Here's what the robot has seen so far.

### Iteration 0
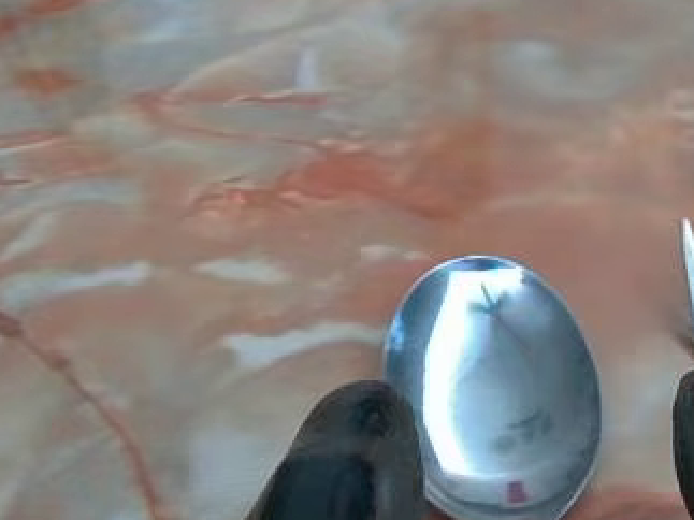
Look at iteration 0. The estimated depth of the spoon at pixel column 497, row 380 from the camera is 0.153 m.
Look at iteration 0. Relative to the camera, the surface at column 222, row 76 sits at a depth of 0.298 m.

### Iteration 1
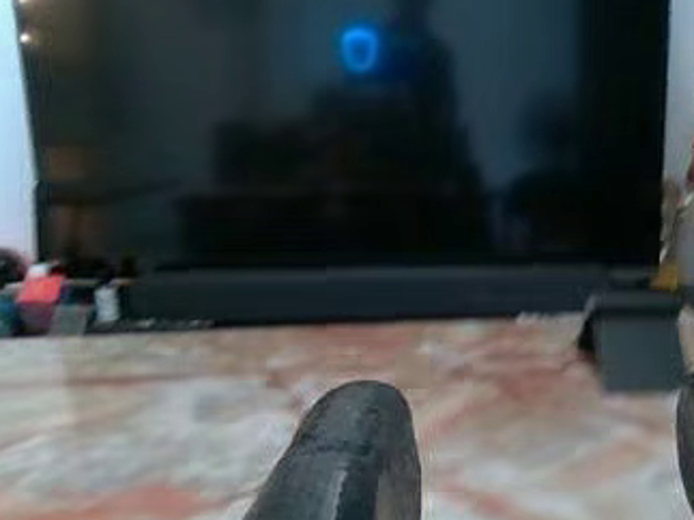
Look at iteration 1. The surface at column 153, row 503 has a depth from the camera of 0.467 m.
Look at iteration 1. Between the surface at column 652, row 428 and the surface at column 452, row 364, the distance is 0.197 m.
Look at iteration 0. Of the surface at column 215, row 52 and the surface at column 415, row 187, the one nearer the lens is the surface at column 415, row 187.
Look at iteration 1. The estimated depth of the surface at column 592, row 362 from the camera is 0.673 m.
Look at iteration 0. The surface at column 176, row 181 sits 0.249 m from the camera.
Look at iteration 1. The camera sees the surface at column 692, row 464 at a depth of 0.097 m.
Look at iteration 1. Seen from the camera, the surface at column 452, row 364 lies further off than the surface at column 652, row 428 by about 0.164 m.
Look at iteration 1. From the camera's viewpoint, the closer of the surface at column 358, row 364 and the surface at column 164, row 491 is the surface at column 164, row 491.
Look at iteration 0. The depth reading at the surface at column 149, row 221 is 0.236 m.
